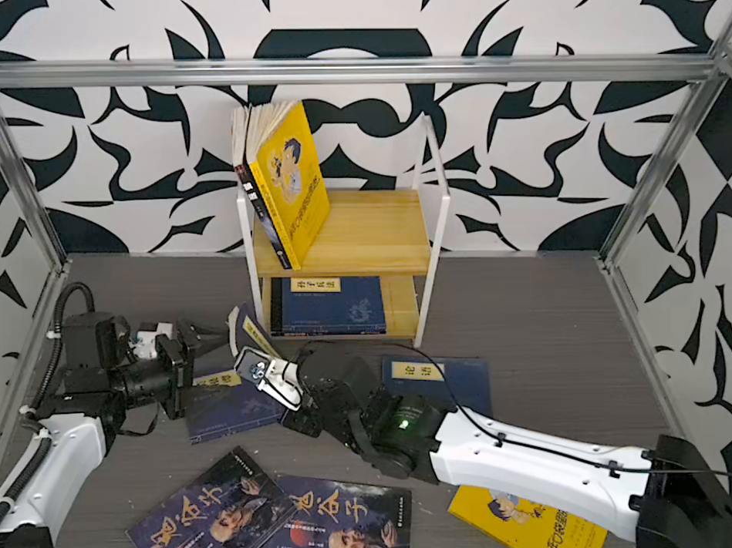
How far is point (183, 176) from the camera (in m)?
1.14
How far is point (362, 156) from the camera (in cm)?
110.7
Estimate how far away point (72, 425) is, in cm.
59.4
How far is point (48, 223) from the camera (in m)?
1.21
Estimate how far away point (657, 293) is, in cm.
114.0
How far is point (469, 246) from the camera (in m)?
1.27
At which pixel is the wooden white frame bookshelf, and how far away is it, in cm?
(369, 268), 94.2 cm
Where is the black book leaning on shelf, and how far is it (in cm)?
(245, 171), 78.4 cm
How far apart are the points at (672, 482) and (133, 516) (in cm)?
72.2
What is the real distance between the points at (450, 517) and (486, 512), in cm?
5.4
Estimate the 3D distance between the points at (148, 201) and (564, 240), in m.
0.88
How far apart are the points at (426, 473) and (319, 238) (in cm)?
49.9
